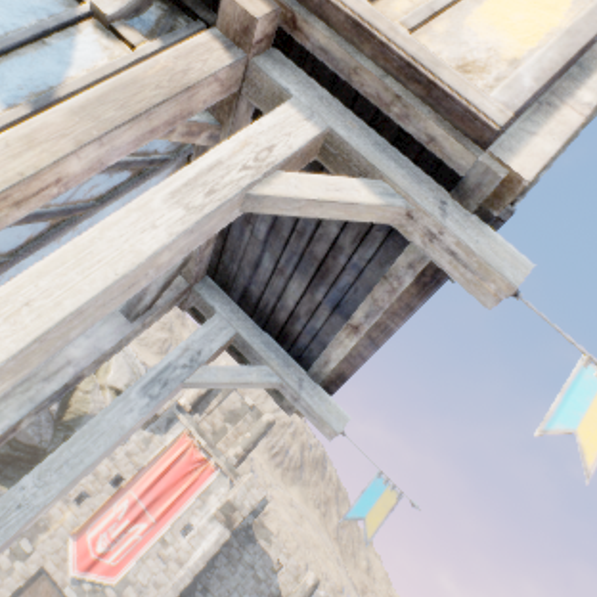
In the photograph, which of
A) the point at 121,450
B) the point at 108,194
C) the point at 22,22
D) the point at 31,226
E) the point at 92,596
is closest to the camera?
the point at 22,22

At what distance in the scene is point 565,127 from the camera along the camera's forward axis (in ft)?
9.98

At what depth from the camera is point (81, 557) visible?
32958 millimetres

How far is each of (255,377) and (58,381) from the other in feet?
5.20

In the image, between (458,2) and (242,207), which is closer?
(242,207)

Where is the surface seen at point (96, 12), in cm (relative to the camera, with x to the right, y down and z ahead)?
(-112, -158, 317)

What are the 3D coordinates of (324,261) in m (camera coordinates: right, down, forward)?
(0.18, -0.28, 4.26)

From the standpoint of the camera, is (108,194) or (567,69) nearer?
(567,69)

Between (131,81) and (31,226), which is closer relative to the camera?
(131,81)

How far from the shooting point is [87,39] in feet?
10.3

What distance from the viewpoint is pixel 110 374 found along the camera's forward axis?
39755 mm

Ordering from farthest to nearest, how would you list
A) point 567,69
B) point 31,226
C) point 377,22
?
point 31,226 → point 567,69 → point 377,22

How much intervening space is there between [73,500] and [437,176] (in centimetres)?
3496

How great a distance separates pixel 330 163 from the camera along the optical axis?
10.6ft

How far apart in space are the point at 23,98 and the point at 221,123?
1181 mm

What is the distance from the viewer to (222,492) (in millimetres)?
36806

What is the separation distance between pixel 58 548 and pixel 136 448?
5975mm

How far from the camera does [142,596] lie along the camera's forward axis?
33.8 metres

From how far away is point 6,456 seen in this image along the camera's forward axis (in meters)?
34.5

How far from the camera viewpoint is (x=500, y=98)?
2814mm

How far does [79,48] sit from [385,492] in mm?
4113

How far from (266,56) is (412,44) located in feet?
2.67

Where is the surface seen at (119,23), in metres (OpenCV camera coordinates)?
(-0.99, -1.53, 3.20)
